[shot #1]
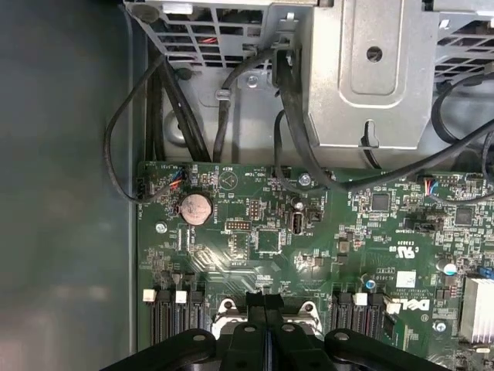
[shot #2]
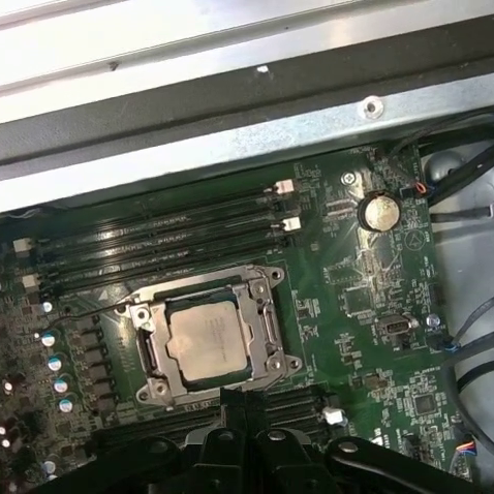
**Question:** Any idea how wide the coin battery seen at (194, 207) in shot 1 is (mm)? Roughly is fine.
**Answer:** The breadth of the coin battery seen at (194, 207) in shot 1 is about 21 millimetres.

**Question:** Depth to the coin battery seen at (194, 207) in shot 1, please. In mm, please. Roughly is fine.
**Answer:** From the lens, the coin battery seen at (194, 207) in shot 1 is about 199 millimetres away.

